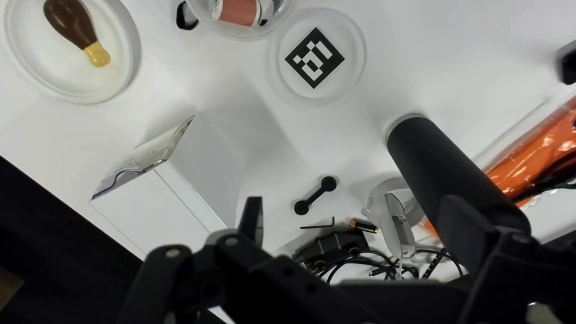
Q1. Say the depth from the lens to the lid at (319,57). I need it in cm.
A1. 42.3 cm

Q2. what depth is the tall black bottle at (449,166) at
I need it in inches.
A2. 13.4 in

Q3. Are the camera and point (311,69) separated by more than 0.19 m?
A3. yes

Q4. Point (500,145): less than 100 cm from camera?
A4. yes

